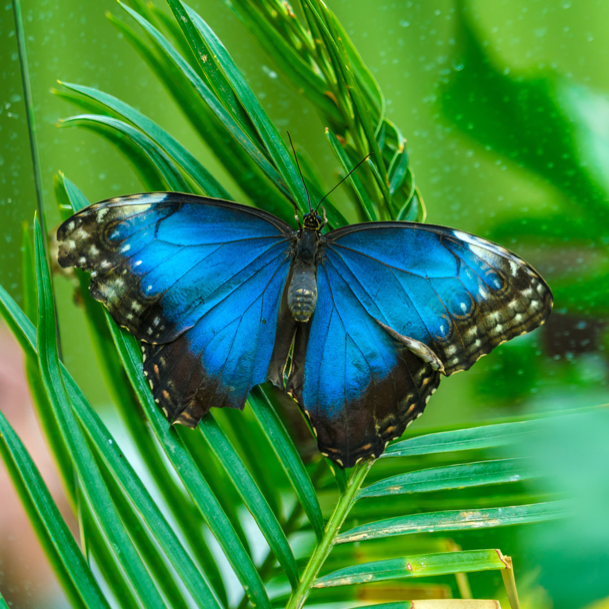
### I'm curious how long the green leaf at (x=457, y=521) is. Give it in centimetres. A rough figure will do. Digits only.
5

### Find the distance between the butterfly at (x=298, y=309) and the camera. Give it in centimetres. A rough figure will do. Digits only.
16

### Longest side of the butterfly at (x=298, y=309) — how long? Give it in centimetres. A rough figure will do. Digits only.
12

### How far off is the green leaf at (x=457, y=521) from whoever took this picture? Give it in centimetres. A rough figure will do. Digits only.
14

